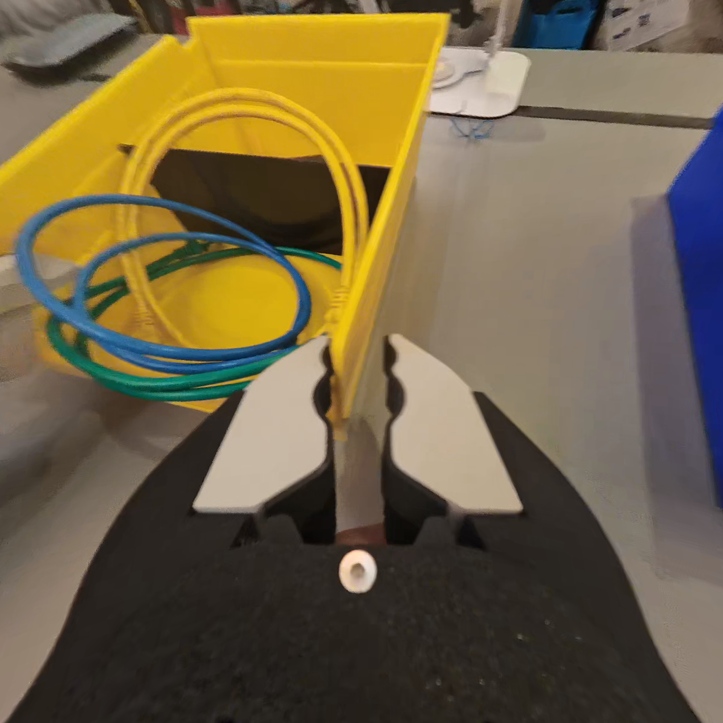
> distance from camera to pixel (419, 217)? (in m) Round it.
About 0.27 m
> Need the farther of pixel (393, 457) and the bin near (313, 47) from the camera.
The bin near (313, 47)
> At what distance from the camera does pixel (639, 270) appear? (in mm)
About 227 mm
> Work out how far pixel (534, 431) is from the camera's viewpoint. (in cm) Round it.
About 18 cm
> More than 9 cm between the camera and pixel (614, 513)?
Yes
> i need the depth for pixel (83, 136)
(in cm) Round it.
About 19 cm
